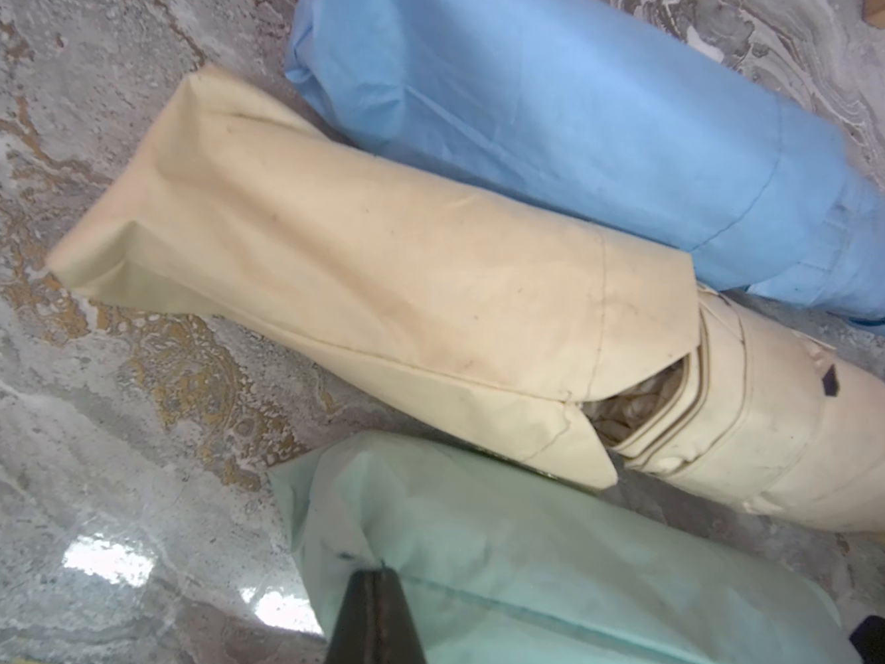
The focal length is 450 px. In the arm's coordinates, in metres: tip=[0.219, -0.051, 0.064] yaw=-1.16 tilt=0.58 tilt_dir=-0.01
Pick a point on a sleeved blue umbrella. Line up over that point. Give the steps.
Sleeved blue umbrella: pixel (476, 71)
Going straight down, the gripper lands at: (333, 508)
Error right in the picture ≈ 0.030 m
Error up in the picture ≈ 0.116 m
Picture right, in the arm's axes = (cos(yaw), sin(yaw)) = (cos(-1.16), sin(-1.16)) = (0.399, -0.917)
Picture up, in the arm's axes = (-sin(yaw), cos(yaw)) = (0.917, 0.399)
Move = error right × picture right + error up × picture up = 0.030 × (0.399, -0.917) + 0.116 × (0.917, 0.399) = (0.118, 0.019) m
Target = tip + move = (0.219, -0.051) + (0.118, 0.019) = (0.337, -0.032) m
Length of the move = √(0.118² + 0.019²) = 0.120 m
Lined up before the move (within 0.02 m)? 0.120 ≥ 0.02, so no
